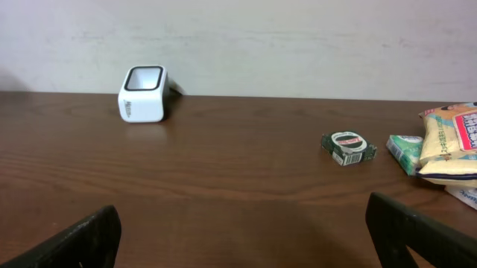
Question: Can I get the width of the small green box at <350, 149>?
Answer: approx. 6.6 centimeters

